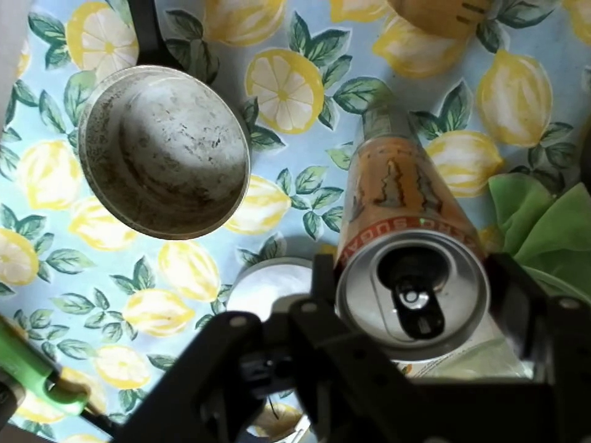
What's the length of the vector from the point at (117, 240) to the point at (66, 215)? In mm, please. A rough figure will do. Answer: about 63 millimeters
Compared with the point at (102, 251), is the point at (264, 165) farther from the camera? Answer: nope
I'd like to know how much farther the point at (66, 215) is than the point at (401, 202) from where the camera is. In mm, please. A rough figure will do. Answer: about 366 millimeters
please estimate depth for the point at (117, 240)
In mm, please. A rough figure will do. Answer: about 540 millimeters
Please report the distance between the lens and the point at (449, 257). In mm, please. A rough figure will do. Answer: about 152 millimeters
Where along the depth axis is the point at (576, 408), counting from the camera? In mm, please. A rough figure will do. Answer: about 73 millimeters
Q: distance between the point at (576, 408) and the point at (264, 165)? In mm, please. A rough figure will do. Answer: about 418 millimeters
